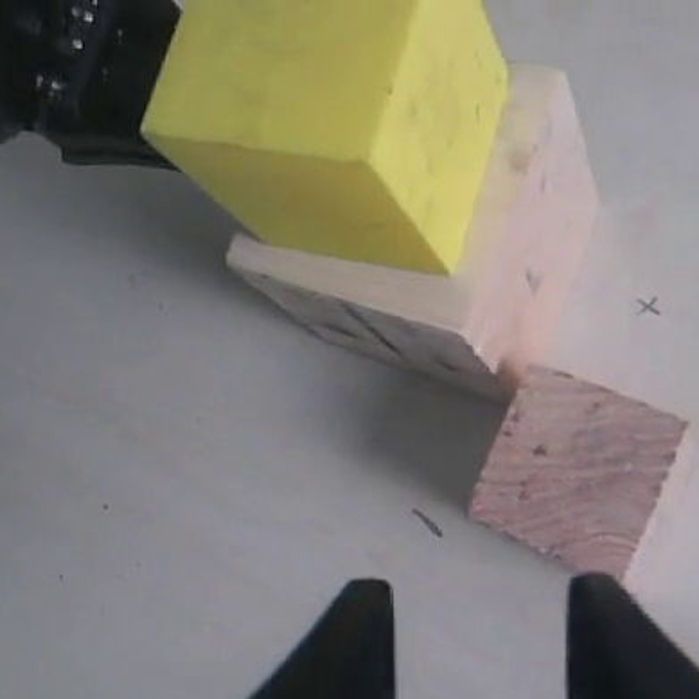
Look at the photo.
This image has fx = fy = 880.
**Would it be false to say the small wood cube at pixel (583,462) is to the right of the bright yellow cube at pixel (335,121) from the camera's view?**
No

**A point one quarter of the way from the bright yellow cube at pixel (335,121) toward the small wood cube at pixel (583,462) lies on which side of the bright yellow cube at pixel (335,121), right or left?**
Right

